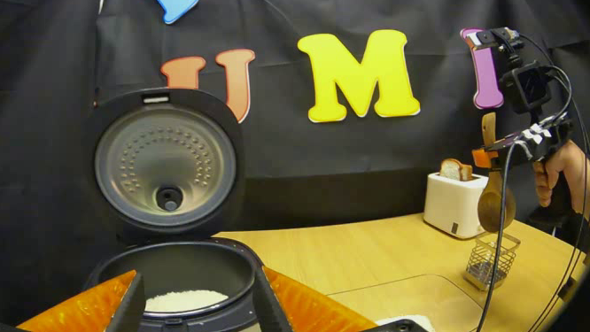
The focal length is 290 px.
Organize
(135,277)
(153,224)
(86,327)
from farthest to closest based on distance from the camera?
1. (153,224)
2. (135,277)
3. (86,327)

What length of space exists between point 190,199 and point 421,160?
627 mm

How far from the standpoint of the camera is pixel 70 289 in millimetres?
689

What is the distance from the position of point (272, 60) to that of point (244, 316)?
721 mm

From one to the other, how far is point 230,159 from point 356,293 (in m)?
0.346

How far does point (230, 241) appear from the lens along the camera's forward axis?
391 millimetres

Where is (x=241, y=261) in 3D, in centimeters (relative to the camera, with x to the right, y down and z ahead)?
(-6.2, 13.9, 33.7)

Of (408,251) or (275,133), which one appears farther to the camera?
(275,133)

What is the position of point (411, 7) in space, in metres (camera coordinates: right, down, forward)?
(0.390, -0.497, 0.654)

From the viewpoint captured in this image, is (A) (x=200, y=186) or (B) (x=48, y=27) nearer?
(A) (x=200, y=186)

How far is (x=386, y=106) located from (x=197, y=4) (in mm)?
691

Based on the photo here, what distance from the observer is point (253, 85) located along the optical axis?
75.8cm

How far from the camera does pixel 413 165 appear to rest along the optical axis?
0.742 m

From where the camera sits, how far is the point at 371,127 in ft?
2.425

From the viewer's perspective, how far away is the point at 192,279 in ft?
1.229

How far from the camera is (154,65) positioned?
78.4 centimetres

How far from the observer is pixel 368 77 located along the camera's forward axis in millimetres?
712

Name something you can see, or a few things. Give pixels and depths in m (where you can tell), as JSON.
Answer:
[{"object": "rice cooker", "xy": [190, 330], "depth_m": 0.179}, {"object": "wire chopstick holder", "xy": [490, 261]}]
